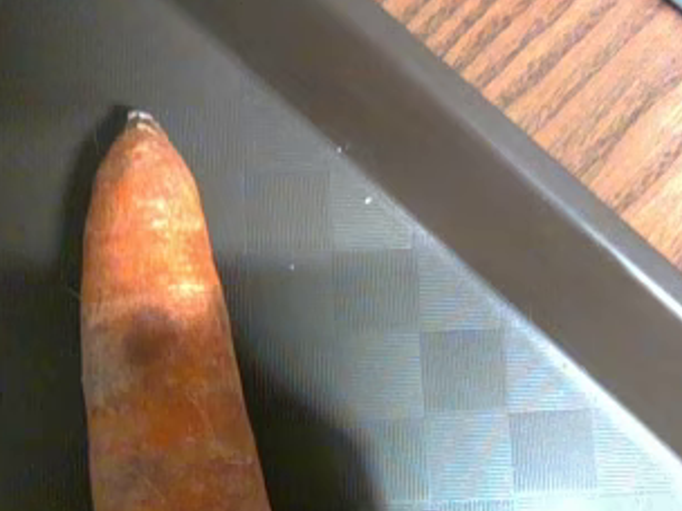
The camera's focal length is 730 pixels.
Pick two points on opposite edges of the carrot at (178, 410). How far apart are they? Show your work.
Actual span ~ 2.0 cm
Edges: (88, 427), (242, 399)
Apparent span = sqrt((242 - 88)**2 + (427 - 399)**2) = 157 px
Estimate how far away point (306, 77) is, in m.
0.108
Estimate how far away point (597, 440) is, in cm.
10.8
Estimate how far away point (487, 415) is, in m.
0.109
